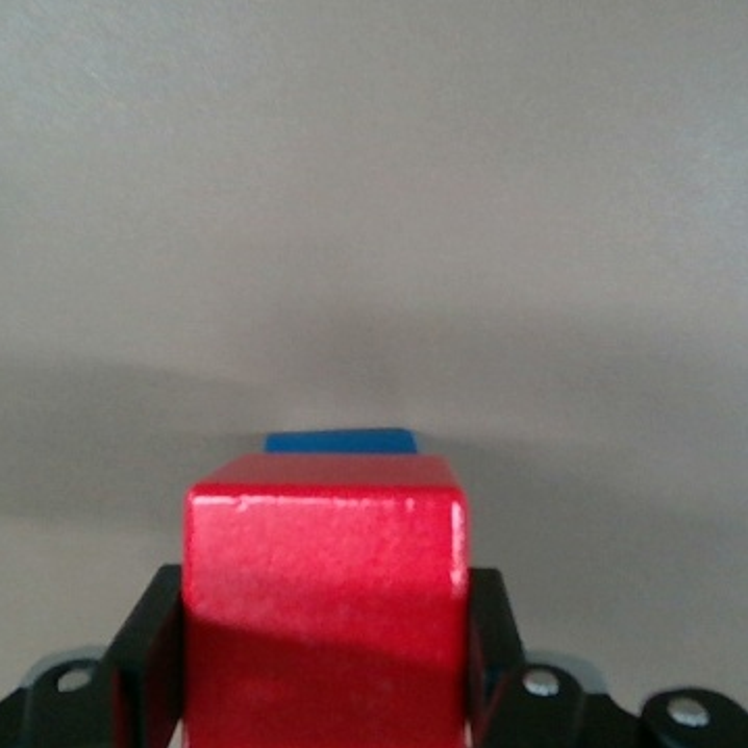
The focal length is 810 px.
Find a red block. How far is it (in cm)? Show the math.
Pixel: (326, 561)
Endpoints: (186, 612), (465, 612)
Span in pixels = 465 - 186 = 279 px
Physical span ≈ 5.0 cm
Distance = focal length * physical span / span in pixels = 810 * 5.0 / 279 = 14.5 cm
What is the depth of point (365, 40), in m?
0.254
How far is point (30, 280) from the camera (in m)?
0.257
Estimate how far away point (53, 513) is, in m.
0.271
